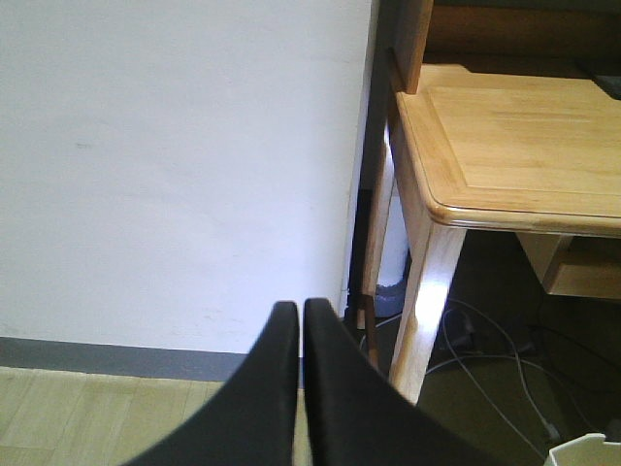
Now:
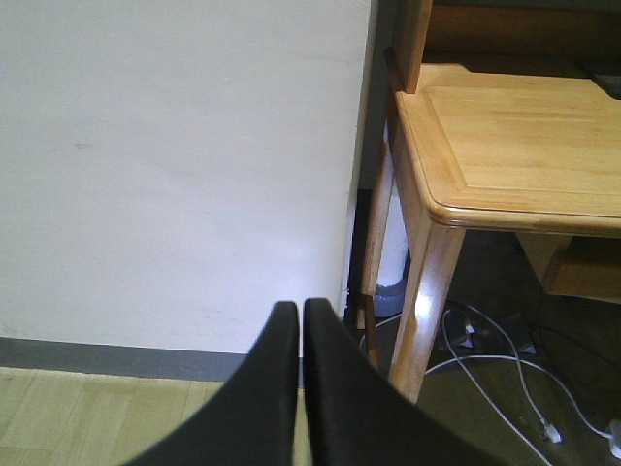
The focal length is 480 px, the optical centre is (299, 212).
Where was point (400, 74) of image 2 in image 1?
[400, 74]
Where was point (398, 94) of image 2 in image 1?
[398, 95]
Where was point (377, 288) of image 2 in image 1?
[378, 289]
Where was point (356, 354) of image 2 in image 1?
on the gripper
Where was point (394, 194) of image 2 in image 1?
[395, 195]
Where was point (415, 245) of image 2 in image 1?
[416, 245]
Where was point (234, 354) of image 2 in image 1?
[234, 354]
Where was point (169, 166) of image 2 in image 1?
[170, 166]
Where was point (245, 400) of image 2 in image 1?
on the gripper
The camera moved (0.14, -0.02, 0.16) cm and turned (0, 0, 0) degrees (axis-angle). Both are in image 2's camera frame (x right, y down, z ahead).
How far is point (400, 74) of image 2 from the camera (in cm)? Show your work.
Same point in image 1: (400, 74)
Lens distortion: small
Corrected for the turn = (400, 74) rotated by (0, 0, 0) degrees = (400, 74)
Disparity in x = 400 - 400 = 0 px, too small to triangulate
Depth by eye: about 76.9 cm
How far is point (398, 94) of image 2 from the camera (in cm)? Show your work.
Same point in image 1: (398, 95)
Lens distortion: small
Corrected for the turn = (398, 95) rotated by (0, 0, 0) degrees = (398, 95)
Disparity in y = 95 - 94 = 1 px, too small to triangulate
Depth by eye: about 72.9 cm
